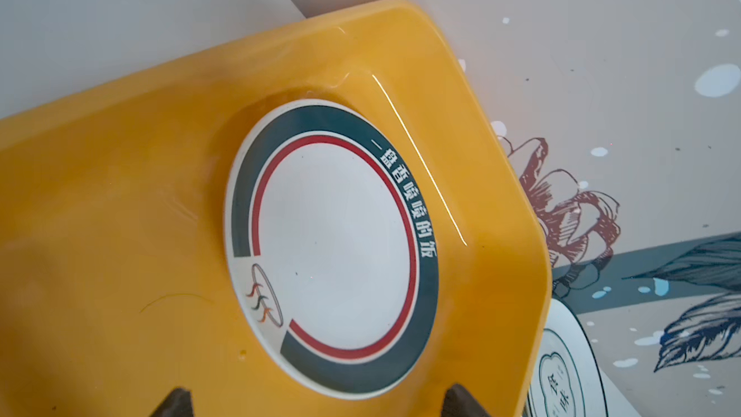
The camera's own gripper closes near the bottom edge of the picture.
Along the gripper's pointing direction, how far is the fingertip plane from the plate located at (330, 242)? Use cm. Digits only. 14.4
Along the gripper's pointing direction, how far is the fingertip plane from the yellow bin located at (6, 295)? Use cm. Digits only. 5.7
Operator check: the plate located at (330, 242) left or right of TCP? right
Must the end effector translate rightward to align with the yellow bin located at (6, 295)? Nope
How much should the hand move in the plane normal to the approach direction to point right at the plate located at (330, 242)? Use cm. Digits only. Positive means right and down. 1.2, 5.2
